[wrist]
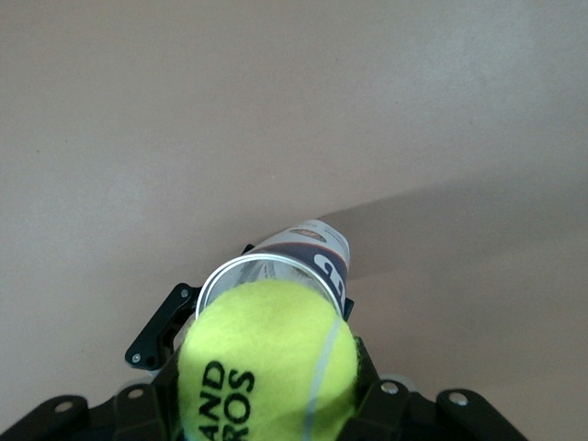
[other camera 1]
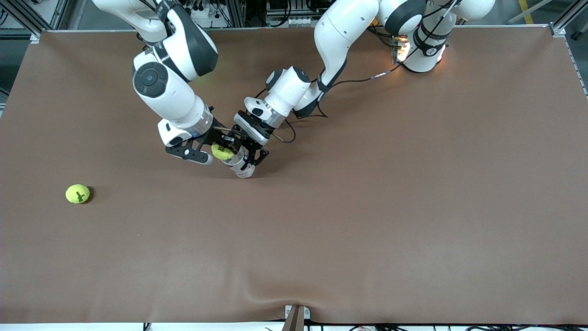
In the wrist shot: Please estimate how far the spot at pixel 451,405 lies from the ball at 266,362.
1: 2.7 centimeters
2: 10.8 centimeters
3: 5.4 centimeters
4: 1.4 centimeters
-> 3
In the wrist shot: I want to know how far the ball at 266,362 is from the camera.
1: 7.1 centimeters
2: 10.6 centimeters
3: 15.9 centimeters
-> 2
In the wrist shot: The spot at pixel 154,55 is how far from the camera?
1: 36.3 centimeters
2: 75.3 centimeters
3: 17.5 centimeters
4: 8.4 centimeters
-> 1
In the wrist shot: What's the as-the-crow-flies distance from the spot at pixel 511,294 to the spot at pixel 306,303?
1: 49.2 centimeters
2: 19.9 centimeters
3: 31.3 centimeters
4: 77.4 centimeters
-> 3
